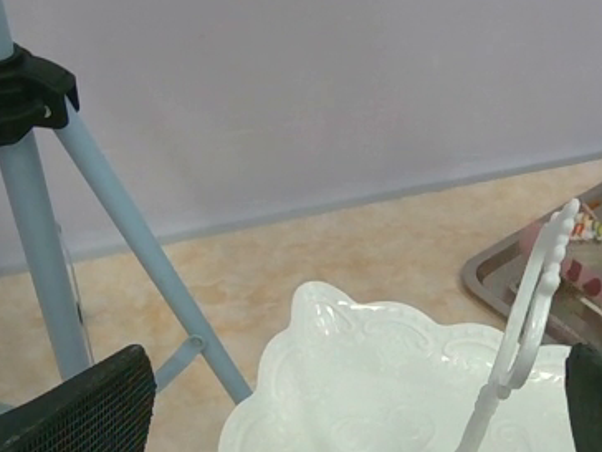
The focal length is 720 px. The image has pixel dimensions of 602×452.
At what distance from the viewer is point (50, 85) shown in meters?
0.322

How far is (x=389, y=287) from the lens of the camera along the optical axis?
26.33 inches

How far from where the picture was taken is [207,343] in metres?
0.418

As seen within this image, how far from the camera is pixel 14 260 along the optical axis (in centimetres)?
67.7

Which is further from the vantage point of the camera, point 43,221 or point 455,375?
point 43,221

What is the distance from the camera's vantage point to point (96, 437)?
11.8cm

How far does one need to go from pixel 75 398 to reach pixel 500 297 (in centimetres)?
59.1

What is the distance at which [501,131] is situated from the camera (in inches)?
32.20

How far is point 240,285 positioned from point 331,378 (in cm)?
42.0

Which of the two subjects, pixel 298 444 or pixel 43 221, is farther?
pixel 43 221

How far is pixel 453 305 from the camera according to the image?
652 mm

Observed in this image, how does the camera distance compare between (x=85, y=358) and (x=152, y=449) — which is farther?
(x=152, y=449)

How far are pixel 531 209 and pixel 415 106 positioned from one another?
17.2 cm

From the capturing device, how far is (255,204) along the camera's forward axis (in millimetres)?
757

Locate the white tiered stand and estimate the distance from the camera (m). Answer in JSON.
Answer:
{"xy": [374, 434], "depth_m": 0.236}

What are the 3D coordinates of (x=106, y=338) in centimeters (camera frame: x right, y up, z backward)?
(-16.2, -9.5, -60.9)

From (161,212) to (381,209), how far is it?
0.227 metres

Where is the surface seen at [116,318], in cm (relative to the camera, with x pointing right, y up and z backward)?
(-15.8, -8.1, -62.8)
